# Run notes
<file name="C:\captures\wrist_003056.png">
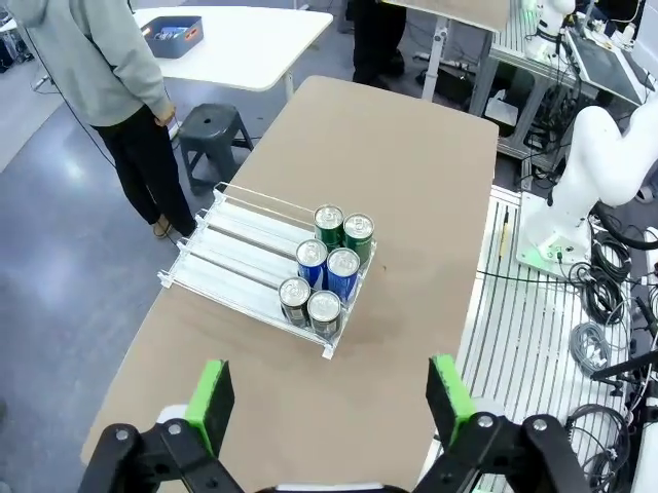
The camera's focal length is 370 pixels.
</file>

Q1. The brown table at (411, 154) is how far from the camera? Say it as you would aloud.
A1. eighty-nine centimetres

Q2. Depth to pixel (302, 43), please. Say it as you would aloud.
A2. one hundred nineteen centimetres

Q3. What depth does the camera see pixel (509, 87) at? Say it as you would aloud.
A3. two hundred three centimetres

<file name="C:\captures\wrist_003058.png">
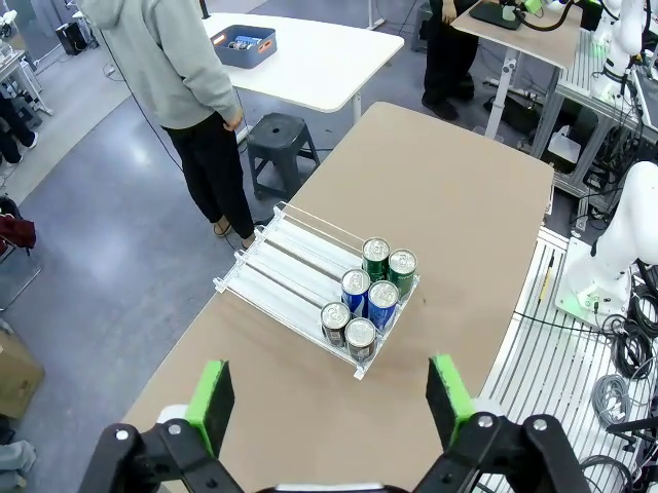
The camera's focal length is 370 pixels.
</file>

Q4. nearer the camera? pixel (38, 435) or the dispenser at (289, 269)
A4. the dispenser at (289, 269)

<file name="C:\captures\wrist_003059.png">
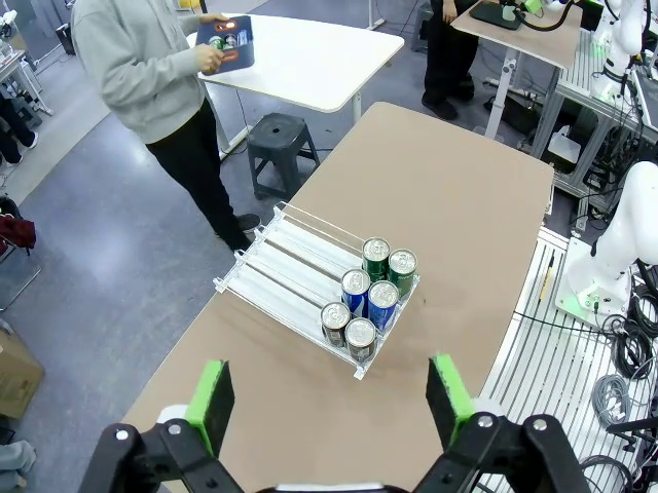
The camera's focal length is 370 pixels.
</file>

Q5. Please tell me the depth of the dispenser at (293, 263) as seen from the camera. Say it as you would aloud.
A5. eighty-two centimetres

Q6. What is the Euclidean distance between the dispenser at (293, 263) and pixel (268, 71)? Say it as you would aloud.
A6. eighty-six centimetres

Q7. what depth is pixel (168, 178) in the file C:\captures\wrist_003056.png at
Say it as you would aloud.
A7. one hundred thirty-five centimetres

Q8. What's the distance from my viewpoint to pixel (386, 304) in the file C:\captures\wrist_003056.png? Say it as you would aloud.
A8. seventy centimetres

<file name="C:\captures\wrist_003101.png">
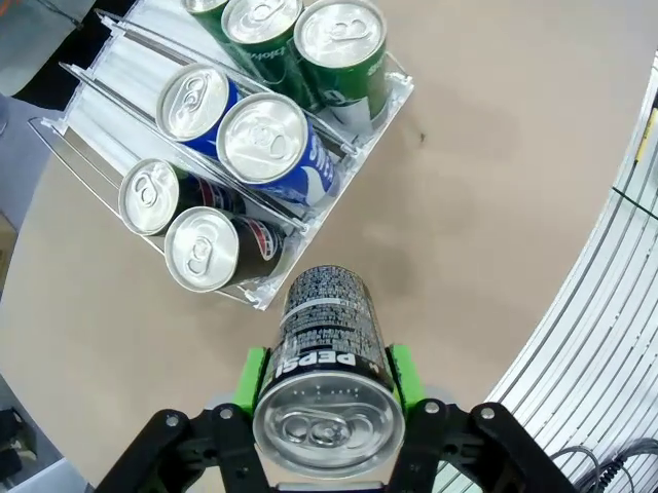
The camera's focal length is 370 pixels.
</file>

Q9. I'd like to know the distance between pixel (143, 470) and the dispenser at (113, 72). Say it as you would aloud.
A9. forty-five centimetres

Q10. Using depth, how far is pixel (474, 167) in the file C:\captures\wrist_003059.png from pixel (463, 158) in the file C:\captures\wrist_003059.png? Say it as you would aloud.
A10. four centimetres

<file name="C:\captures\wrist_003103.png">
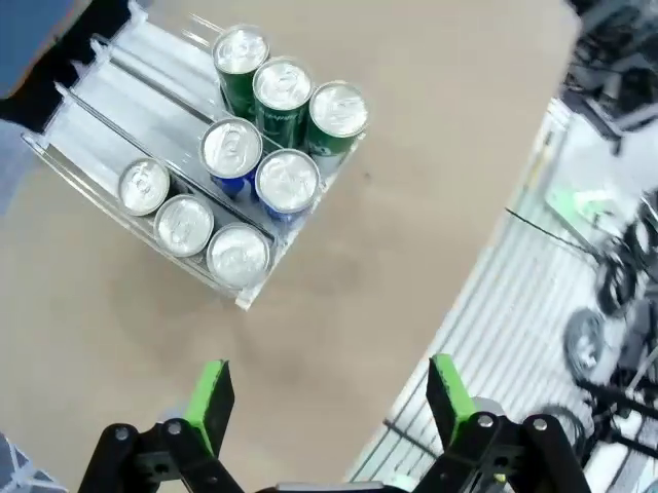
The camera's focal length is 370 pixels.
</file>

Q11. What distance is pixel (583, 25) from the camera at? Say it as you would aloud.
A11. one hundred fourteen centimetres

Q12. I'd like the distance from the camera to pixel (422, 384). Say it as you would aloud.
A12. fifty-eight centimetres

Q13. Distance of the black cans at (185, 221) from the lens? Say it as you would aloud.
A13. twenty-nine centimetres

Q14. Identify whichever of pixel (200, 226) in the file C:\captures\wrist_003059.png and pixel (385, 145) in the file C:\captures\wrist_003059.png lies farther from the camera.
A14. pixel (200, 226) in the file C:\captures\wrist_003059.png

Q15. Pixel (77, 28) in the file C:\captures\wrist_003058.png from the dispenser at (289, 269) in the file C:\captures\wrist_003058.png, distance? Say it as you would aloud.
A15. five hundred thirty-seven centimetres

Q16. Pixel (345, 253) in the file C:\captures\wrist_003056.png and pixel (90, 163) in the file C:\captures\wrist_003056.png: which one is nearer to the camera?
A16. pixel (345, 253) in the file C:\captures\wrist_003056.png

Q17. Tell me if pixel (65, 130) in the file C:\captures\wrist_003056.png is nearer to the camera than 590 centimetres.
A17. yes

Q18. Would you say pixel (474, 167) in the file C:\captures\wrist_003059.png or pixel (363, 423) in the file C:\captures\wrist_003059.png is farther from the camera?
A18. pixel (474, 167) in the file C:\captures\wrist_003059.png

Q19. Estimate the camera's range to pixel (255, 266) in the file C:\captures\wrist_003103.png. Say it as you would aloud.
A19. thirty centimetres

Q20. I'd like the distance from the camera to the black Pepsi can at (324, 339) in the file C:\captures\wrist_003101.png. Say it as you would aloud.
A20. twelve centimetres

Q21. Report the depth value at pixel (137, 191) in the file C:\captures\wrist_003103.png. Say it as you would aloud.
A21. twenty-nine centimetres

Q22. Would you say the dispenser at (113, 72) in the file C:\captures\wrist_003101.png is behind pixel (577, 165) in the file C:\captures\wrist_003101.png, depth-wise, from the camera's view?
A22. yes

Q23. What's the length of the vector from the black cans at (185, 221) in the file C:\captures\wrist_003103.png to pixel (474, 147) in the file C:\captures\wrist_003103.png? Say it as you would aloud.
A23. thirty-eight centimetres

